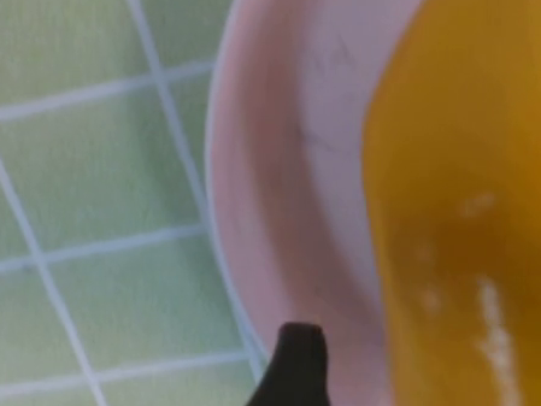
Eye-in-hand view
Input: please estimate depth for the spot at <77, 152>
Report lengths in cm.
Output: About 18.0cm.
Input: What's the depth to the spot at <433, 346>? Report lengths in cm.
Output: About 13.1cm.
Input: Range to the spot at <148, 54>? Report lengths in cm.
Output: About 16.9cm.
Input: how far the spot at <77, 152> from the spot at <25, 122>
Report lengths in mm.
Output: About 14mm.
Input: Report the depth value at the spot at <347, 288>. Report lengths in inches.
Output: About 7.1in.
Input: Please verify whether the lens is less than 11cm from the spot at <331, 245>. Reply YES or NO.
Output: NO.
